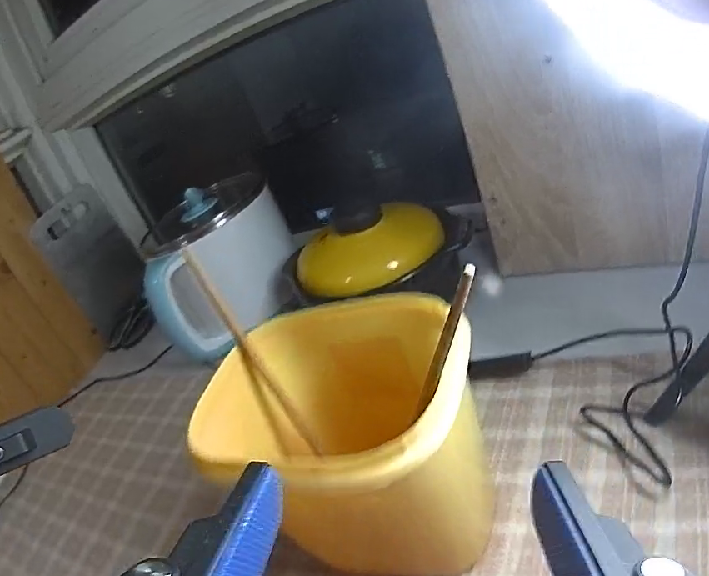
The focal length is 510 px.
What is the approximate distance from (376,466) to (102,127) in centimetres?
78.7

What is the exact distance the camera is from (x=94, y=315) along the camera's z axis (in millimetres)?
761

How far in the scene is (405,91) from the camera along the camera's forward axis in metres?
0.565

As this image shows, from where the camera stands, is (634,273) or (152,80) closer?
(634,273)

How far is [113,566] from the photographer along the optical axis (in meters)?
0.378

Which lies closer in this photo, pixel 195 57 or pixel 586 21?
pixel 586 21

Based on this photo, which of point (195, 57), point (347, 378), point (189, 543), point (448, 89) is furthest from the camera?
point (195, 57)

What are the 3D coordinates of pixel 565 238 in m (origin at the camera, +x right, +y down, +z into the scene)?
(0.200, -0.050, 0.461)

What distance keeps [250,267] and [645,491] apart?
0.445m

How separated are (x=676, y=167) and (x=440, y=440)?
34.9cm

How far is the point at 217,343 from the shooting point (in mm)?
569

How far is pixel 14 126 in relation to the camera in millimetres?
680

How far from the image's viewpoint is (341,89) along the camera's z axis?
0.592 metres

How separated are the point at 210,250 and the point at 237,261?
0.034 meters

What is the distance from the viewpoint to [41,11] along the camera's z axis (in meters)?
0.599

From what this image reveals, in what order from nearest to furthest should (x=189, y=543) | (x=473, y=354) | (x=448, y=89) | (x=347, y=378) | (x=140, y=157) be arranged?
(x=189, y=543) → (x=347, y=378) → (x=473, y=354) → (x=448, y=89) → (x=140, y=157)

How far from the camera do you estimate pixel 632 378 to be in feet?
1.108

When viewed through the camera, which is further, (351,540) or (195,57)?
(195,57)

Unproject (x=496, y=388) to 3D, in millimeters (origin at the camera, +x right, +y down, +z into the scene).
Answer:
(111, 79, 387)

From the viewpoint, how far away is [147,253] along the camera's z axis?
1.798 feet

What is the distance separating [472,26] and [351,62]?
200 mm

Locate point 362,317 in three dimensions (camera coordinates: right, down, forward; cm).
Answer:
(0.5, 1.7, 29.4)

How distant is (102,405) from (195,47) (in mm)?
470
